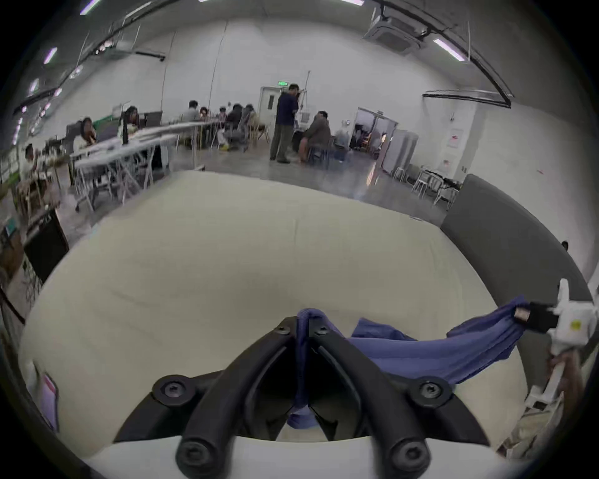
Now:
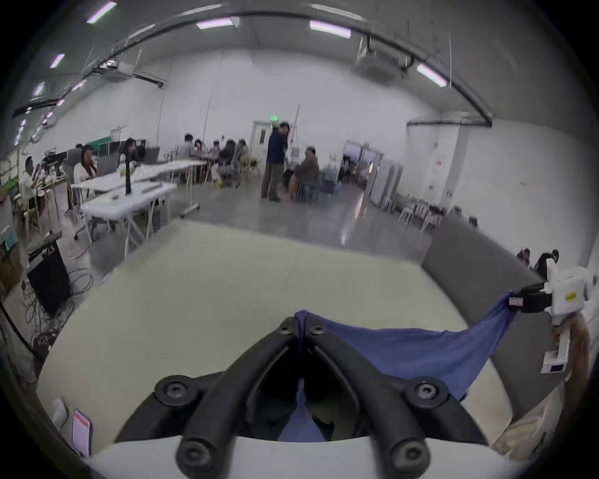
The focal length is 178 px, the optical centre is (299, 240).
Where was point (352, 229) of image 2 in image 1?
[364, 194]
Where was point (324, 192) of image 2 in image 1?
[335, 158]
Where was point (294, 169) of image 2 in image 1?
[304, 131]
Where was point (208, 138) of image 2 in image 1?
[214, 105]
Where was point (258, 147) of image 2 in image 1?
[266, 112]
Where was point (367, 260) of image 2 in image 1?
[386, 214]
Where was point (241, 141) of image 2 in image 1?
[249, 106]
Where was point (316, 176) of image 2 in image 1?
[327, 140]
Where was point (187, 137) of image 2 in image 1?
[192, 103]
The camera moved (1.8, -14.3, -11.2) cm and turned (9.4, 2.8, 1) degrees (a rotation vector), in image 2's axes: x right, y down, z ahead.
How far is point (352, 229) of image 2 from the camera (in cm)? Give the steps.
Match in image 1: (364, 194)
Lens distortion: small
Corrected for the turn = (364, 194) rotated by (-9.4, -2.8, -1) degrees = (352, 224)
Parallax in y = 224 - 229 = -5 px, too small to triangulate
Depth by eye: about 334.2 cm
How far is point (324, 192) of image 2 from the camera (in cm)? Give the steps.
Match in image 1: (335, 158)
Lens distortion: too large to triangulate
Depth by eye: about 590.9 cm
